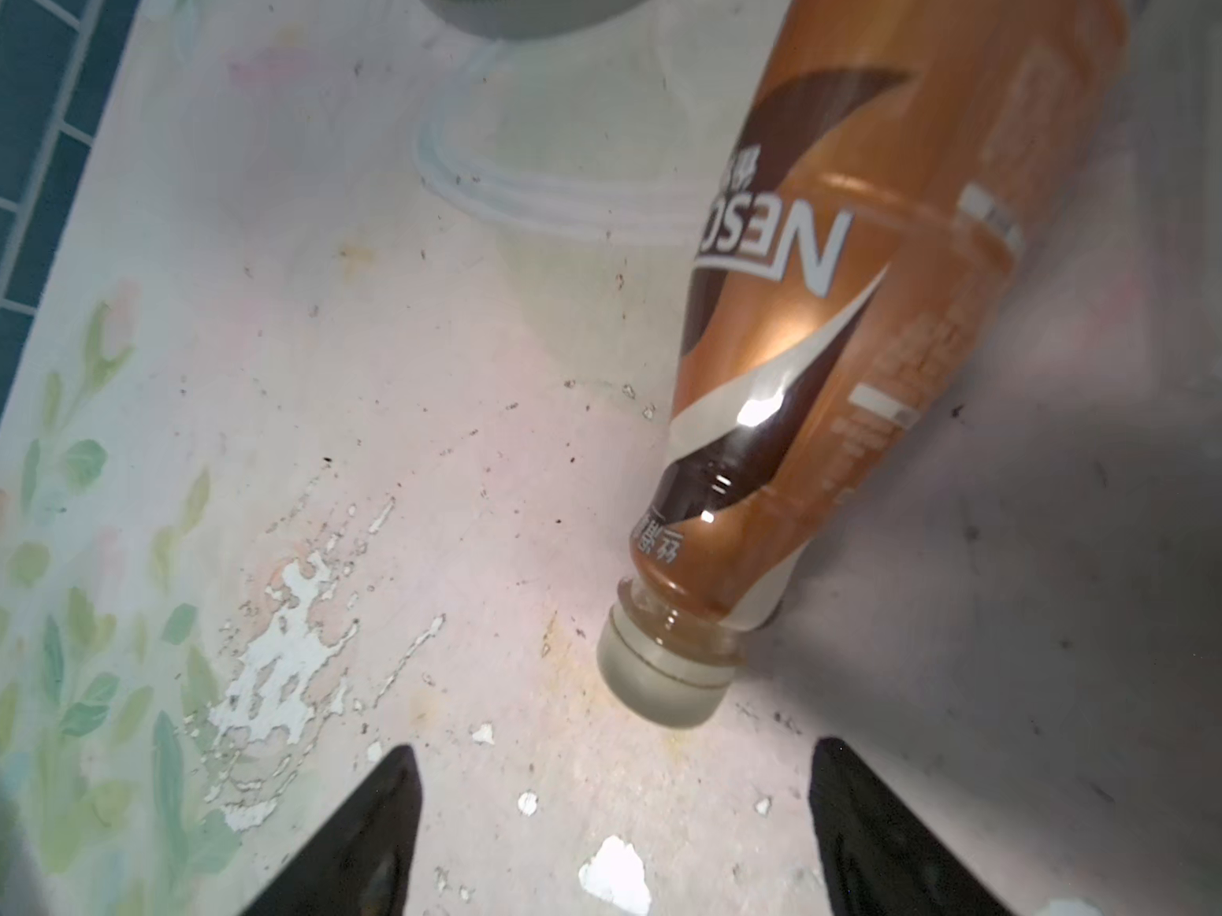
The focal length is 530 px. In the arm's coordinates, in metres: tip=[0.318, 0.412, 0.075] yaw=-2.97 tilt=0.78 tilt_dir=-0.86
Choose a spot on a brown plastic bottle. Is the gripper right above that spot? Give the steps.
Brown plastic bottle: at (919, 123)
Where the gripper would land: (658, 731)
Gap right in the picture ~ 0.058 m
Gap up in the picture ~ 0.095 m
Picture right, in the arm's axes = (cos(yaw), sin(yaw)) = (cos(-2.97), sin(-2.97)) = (-0.985, -0.171)
Picture up, in the arm's axes = (-sin(yaw), cos(yaw)) = (0.171, -0.985)
Move = gap right * picture right + gap up * picture up = 0.058 * (-0.985, -0.171) + 0.095 * (0.171, -0.985) = (-0.041, -0.103) m
New position = tip + move = (0.318, 0.412) + (-0.041, -0.103) = (0.277, 0.309) m
Length of the move = sqrt((-0.041)**2 + (-0.103)**2) = 0.111 m
Lined up (within 0.02 m)? 0.111 >= 0.02, so no
